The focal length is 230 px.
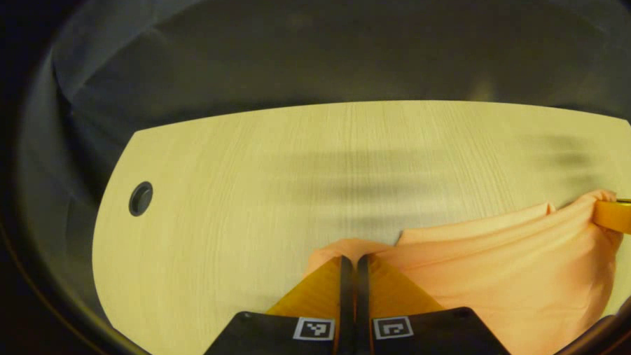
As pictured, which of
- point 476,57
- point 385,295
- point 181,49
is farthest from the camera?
point 181,49

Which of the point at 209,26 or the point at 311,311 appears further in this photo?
the point at 209,26

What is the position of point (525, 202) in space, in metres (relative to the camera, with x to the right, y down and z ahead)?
(0.218, 0.037, 0.157)

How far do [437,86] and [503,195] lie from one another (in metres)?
0.178

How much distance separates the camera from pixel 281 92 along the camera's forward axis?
0.280 metres

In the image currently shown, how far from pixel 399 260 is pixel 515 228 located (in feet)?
0.376

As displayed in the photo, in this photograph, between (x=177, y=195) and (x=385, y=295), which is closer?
(x=385, y=295)

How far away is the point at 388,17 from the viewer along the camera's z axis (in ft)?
0.547

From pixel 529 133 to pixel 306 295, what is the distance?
13.48 inches

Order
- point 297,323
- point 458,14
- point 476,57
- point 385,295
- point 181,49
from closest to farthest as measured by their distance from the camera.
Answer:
point 297,323 → point 385,295 → point 458,14 → point 476,57 → point 181,49

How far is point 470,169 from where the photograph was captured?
0.196m

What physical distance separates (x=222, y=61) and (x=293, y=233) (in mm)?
252

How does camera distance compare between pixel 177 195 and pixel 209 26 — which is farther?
pixel 177 195

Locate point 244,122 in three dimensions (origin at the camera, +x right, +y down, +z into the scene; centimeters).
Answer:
(-10.3, -8.5, 29.9)

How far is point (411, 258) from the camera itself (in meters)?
0.148

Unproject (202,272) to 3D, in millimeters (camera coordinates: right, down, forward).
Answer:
(-120, 111, 190)

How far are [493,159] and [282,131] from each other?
0.260 meters

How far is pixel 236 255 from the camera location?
0.197 metres

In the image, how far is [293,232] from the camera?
0.200 meters

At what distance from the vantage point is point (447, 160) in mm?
208

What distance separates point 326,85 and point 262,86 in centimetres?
8.7

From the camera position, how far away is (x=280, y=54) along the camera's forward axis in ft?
0.743

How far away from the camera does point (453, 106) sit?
248 millimetres
